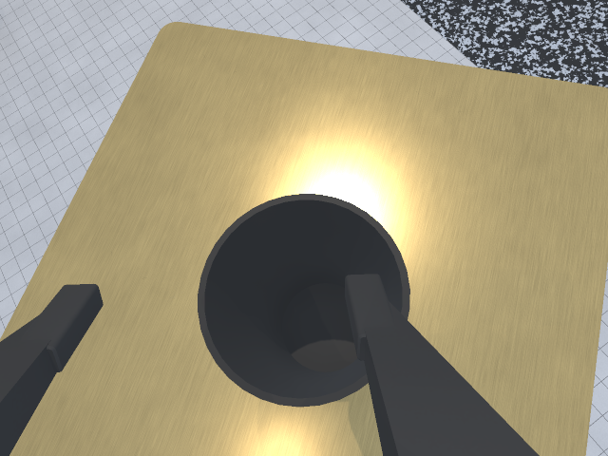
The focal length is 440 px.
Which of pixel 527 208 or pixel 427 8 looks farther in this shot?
pixel 427 8

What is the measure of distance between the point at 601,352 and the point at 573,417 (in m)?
0.042

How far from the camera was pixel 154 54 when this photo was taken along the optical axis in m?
0.383

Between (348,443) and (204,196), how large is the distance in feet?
0.635

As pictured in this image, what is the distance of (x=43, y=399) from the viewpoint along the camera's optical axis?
11.46 inches

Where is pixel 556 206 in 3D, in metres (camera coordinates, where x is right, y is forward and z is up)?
(0.166, 0.287, 0.014)

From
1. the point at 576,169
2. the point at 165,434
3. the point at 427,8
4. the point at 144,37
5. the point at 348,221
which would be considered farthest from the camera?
the point at 427,8

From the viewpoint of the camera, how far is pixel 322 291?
0.286 meters

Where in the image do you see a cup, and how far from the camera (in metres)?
(294, 297), 0.287 metres

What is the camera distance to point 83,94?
1.246ft

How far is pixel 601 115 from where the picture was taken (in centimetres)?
30.5

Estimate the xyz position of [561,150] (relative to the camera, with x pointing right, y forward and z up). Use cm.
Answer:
(17.7, 30.0, 5.3)

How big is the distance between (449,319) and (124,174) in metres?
0.262

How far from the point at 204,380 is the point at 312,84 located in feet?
0.766

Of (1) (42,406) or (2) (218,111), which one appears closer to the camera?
(1) (42,406)

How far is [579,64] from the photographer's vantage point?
107.7cm

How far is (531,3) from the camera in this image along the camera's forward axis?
3.803 ft

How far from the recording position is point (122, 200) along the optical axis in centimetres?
33.6
